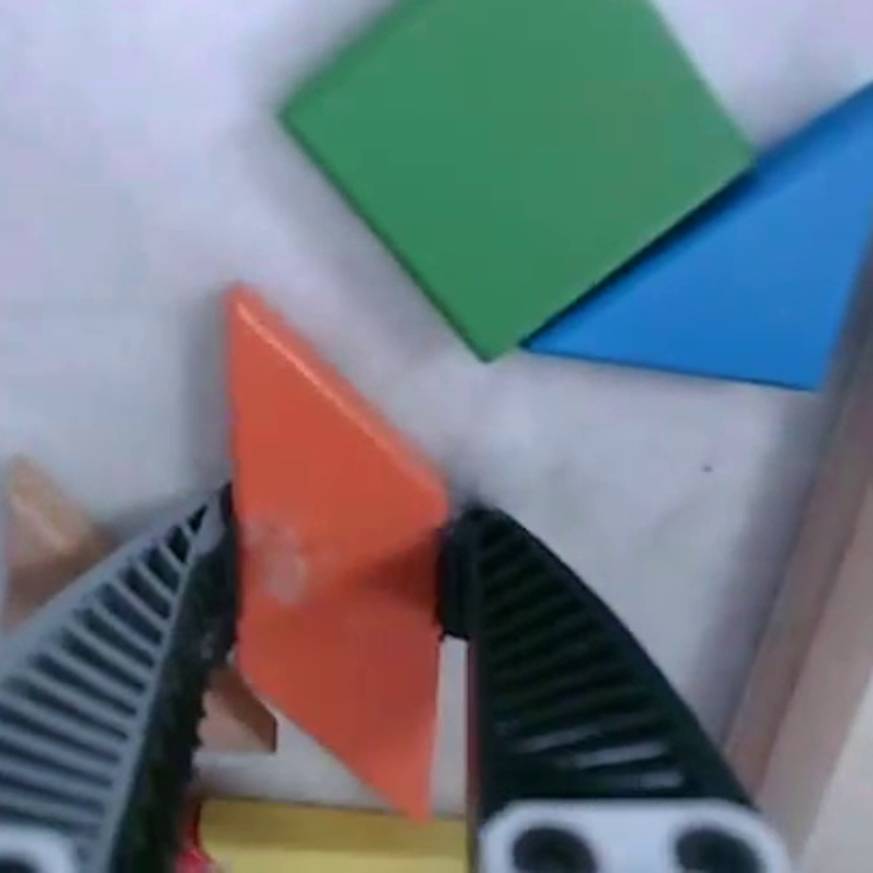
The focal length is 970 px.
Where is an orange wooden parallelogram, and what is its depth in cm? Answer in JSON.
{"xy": [309, 410], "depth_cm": 10.7}
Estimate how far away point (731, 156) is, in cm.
10.1
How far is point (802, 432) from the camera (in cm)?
12.0
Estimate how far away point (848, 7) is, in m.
0.105
